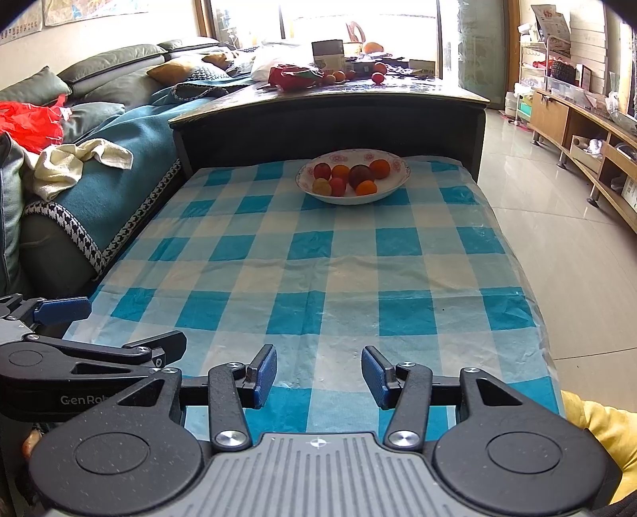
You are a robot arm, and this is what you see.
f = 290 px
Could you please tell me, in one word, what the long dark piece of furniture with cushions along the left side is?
Sofa
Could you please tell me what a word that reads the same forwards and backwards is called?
A palindrome
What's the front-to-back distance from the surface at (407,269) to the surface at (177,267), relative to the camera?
5.6 centimeters.
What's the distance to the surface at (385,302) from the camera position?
29.0 centimeters.
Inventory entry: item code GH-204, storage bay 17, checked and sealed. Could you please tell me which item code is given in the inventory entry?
The item code given is GH-204.
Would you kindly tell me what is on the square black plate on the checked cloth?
The plate is round and whitish, holding fruit.
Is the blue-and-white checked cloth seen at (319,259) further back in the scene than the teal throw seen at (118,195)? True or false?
False.
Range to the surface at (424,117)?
44.9 centimeters.
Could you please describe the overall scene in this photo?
A robot's black and grey grippers are in front of a table in what looks like a living room, with a plate of round fruit on the table. A dark sofa with cushions and throws is on the left, a cluttered dark table stands behind, and a wooden cabinet is along the right side. Bright light comes in from the far end of the room.
